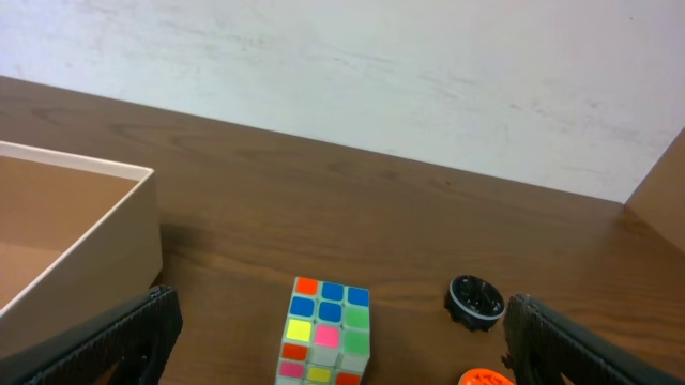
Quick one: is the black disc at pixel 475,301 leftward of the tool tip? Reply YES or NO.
NO
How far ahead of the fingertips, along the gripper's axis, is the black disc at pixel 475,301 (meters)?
0.179
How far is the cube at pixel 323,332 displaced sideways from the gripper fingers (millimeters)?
10 left
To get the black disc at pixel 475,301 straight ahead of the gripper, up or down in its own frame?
down
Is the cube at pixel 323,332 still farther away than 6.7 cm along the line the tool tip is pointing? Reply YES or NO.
YES
